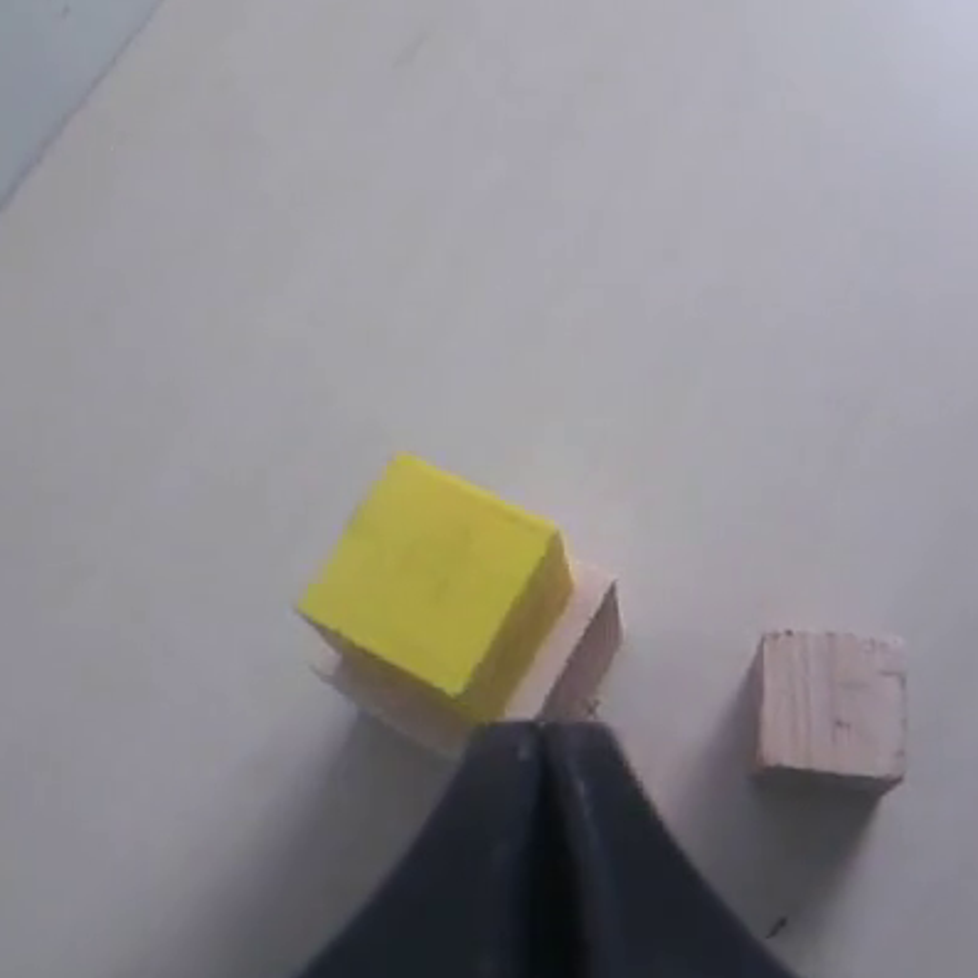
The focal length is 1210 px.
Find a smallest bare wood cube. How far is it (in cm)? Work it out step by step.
Position in the image: (831, 686)
Edges: (830, 631), (830, 784)
Apparent size = 784 - 631 = 153 px
True size ~ 5.3 cm
Depth = focal length * true size / apparent size = 1210 * 5.3 / 153 = 41.9 cm
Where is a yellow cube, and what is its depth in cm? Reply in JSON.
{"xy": [442, 587], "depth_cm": 35.9}
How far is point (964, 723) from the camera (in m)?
0.466
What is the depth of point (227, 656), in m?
0.505
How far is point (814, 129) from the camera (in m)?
0.570
